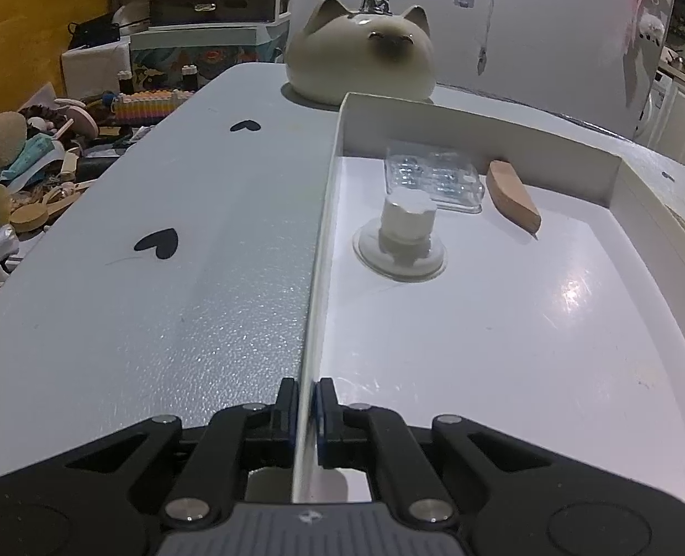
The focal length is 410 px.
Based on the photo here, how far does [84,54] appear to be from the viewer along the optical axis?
75.9 cm

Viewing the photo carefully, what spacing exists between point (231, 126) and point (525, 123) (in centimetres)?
37.1

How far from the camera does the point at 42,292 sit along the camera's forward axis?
0.626 ft

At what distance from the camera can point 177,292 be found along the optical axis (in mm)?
204

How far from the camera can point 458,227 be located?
0.894 ft

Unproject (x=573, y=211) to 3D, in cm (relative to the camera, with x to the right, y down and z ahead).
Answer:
(20.4, -6.0, 31.8)

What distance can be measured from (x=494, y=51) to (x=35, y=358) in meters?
1.22

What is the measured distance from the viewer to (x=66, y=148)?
0.68m

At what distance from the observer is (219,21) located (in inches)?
31.56

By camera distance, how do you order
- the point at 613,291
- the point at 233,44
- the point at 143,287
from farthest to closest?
the point at 233,44 > the point at 613,291 > the point at 143,287

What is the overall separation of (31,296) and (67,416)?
0.09 meters

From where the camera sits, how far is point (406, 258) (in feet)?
0.74

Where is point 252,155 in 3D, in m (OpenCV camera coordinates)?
(-0.072, -0.101, 0.320)

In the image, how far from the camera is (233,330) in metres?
0.19

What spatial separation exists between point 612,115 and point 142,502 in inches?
56.33

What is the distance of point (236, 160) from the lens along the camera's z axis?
12.27 inches

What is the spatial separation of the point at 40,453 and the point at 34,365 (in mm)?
50

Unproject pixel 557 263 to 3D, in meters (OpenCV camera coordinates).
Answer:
(0.150, -0.012, 0.258)

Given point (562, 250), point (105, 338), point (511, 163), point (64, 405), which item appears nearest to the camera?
point (64, 405)

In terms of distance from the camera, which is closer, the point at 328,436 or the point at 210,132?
the point at 328,436

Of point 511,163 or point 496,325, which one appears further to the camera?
point 511,163

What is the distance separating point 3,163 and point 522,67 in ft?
4.25

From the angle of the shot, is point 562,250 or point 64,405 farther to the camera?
point 562,250
